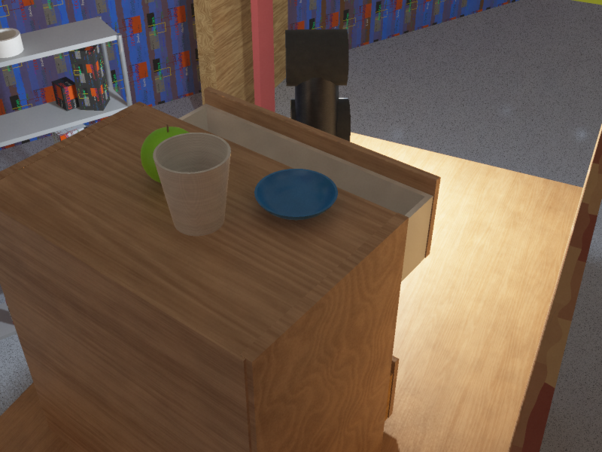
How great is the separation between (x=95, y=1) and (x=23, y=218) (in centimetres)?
269.2

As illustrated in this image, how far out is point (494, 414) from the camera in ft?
4.122

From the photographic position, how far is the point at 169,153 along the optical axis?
2.801 feet

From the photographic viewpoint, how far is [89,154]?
100.2 centimetres

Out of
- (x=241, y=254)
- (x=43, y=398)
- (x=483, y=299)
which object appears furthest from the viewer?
(x=483, y=299)

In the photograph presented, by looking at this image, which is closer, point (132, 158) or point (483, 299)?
point (132, 158)

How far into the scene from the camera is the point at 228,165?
2.708 ft

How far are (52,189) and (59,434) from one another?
0.487 metres

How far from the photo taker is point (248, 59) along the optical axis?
3553 mm

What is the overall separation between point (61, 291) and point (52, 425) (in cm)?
40.9

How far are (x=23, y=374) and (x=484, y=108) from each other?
100.76 inches

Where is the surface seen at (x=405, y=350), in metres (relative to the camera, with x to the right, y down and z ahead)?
(0.196, 0.234, 1.372)

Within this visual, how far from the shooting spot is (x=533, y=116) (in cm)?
369.7

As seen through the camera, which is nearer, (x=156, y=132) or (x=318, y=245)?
(x=318, y=245)

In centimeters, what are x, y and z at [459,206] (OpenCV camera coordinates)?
(37.6, -4.6, 173.3)

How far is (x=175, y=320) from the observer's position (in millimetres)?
754

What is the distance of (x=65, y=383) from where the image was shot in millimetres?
1066
